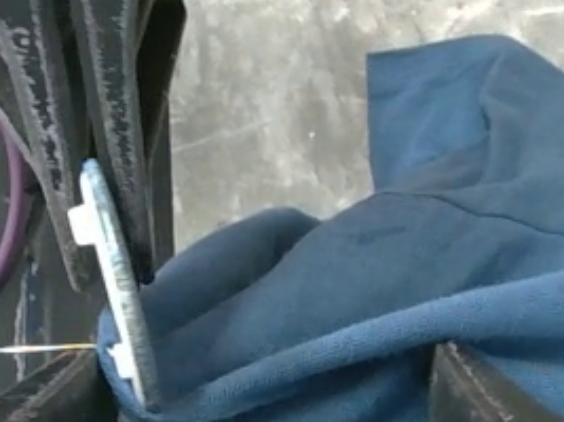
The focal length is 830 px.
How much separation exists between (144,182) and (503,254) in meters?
0.140

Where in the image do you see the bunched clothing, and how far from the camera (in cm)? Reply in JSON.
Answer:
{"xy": [324, 363], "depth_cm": 14.4}

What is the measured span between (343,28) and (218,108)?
0.243 feet

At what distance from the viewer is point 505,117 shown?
303 millimetres

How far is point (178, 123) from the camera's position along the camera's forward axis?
0.431 metres

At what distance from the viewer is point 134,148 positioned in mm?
146

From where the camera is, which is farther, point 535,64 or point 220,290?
point 535,64

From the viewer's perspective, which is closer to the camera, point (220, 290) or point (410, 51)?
point (220, 290)

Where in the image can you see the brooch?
(115, 292)

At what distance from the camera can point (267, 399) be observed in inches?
5.78

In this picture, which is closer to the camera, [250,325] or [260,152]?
[250,325]

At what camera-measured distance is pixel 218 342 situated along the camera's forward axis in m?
0.162

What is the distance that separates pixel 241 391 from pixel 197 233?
0.261 meters

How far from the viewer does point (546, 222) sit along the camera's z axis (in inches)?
10.54

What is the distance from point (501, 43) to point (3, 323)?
0.291m

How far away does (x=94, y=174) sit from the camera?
0.463ft

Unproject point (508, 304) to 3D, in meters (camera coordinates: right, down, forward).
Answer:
(0.045, 0.019, 0.164)

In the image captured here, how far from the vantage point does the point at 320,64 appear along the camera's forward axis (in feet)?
1.289

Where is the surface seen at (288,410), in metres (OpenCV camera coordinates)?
(0.001, 0.037, 0.152)
